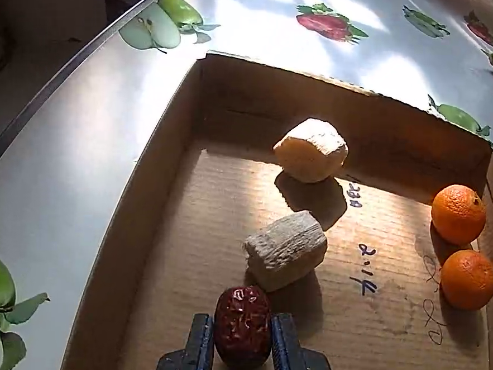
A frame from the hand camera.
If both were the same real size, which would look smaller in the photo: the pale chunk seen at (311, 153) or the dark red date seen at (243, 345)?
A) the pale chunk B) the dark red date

A

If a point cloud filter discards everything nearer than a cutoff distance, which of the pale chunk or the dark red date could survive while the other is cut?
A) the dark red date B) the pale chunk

B

